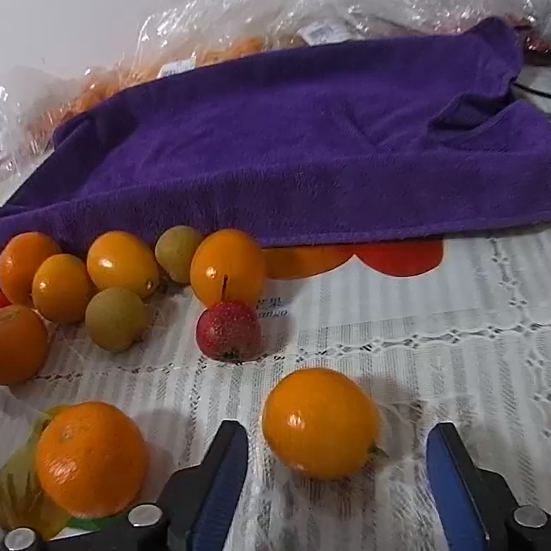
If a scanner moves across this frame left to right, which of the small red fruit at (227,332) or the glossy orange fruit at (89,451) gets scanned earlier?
The glossy orange fruit.
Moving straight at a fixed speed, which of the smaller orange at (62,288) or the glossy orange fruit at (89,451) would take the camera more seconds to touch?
The smaller orange.
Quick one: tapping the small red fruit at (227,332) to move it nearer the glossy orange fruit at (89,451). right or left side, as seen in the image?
Right.
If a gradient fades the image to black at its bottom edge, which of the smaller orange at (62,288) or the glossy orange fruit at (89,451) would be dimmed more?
The glossy orange fruit.
